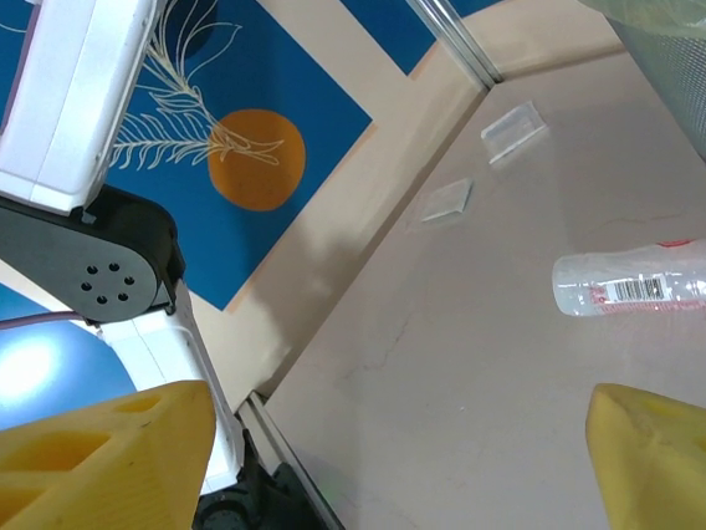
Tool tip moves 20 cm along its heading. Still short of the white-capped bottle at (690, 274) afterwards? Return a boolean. True
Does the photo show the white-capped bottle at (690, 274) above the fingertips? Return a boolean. True
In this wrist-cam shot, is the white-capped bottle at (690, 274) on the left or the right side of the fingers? Right
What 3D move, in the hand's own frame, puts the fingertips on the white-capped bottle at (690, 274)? 21.6 cm right, 11.7 cm down and 24.0 cm forward
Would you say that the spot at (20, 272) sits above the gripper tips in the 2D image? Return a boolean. True
